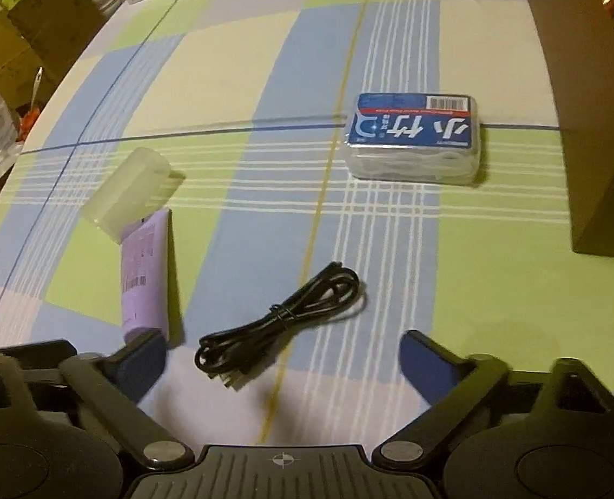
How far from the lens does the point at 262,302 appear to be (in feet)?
0.763

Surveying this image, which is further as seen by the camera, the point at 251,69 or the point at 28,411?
the point at 251,69

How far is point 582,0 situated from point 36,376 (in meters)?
0.264

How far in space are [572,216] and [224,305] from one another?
8.44 inches

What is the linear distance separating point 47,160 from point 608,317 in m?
0.517

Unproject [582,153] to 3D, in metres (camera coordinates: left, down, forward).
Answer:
(-0.150, -0.050, 0.178)

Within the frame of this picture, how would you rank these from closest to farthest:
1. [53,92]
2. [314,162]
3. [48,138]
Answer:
[314,162], [48,138], [53,92]

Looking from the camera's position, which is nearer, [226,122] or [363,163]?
[363,163]

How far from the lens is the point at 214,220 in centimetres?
27.2

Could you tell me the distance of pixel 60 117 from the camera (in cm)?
41.7

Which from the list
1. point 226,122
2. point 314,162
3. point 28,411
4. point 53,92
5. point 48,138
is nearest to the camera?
point 28,411

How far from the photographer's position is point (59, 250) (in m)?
0.305

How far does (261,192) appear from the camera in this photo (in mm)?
272

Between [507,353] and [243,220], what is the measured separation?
180 mm

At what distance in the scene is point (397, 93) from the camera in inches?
9.66

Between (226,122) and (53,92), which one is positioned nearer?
(226,122)

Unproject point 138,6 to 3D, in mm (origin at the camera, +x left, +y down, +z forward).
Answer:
(258, -378, 510)

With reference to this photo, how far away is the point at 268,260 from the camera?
24.5 cm

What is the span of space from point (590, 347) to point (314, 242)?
0.558 feet

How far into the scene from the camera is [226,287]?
24.4 cm

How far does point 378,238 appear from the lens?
232mm

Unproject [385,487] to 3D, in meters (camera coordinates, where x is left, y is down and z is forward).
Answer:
(-0.012, 0.035, 0.051)

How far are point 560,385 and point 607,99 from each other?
0.134 meters
